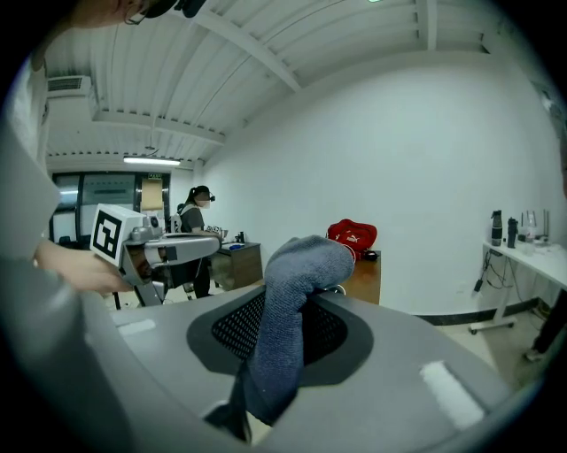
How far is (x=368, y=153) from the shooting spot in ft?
3.286

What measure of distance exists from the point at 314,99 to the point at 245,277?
247.1 centimetres

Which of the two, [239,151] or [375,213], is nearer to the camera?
[375,213]

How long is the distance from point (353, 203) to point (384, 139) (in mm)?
654

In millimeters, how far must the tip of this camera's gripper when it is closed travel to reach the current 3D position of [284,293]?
33

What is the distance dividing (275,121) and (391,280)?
7.670 feet

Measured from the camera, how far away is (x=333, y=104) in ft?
3.680

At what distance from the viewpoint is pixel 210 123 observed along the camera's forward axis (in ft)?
6.644

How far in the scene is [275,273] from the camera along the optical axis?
0.086 meters

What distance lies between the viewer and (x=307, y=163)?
1390 mm

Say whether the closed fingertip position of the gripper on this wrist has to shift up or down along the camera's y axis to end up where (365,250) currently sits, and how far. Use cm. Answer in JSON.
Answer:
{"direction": "down", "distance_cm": 16.5}

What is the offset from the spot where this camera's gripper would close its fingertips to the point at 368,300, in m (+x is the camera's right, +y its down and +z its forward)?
(0.335, 0.250, 0.319)

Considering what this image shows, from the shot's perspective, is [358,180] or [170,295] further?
[170,295]

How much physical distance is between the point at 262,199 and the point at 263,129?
1.095 meters

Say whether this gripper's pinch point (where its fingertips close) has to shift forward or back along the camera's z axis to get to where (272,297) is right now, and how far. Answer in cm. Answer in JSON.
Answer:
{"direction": "back", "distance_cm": 2.8}

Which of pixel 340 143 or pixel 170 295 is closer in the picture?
pixel 340 143

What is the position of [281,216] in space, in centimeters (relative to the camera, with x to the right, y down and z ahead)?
(-2.9, -7.8, 167.9)

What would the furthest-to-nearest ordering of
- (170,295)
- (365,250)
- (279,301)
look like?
1. (170,295)
2. (365,250)
3. (279,301)

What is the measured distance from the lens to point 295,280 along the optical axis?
0.255 ft

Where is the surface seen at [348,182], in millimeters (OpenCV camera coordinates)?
(604, -371, 1145)

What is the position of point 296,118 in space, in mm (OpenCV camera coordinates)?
(160, -1310, 1423)

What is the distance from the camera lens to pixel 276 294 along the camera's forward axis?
0.078m

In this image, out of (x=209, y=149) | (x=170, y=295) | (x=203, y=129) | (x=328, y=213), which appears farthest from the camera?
(x=209, y=149)

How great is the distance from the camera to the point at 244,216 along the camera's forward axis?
85.41 inches

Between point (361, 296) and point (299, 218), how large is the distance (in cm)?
112.3

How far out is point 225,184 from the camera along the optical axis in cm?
252.8

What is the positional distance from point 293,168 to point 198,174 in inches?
128.12
